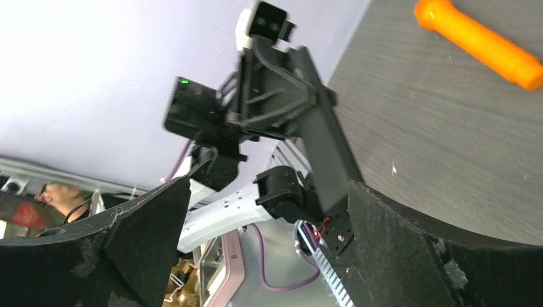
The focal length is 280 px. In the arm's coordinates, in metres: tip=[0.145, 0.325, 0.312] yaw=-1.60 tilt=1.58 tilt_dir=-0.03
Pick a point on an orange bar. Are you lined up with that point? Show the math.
Orange bar: at (502, 55)
Spot straight below the gripper: (526, 275)
Offset right in the image ≈ 0.104 m, ignoring height (the point only appears left of the landing spot because of the viewpoint)
Offset up in the image ≈ 0.214 m
Image right, in the arm's axes = (cos(yaw), sin(yaw)) = (cos(-1.60), sin(-1.60)) = (-0.029, -1.000)
Image up, in the arm's axes = (-sin(yaw), cos(yaw)) = (1.000, -0.029)
Move = offset right × image right + offset up × image up = 0.104 × (-0.029, -1.000) + 0.214 × (1.000, -0.029) = (0.211, -0.110) m
Goal = tip + move = (0.145, 0.325) + (0.211, -0.110) = (0.356, 0.215) m
Distance to move = √(0.211² + (-0.110)²) = 0.238 m
Lined up (within 0.02 m)? 0.238 ≥ 0.02, so no
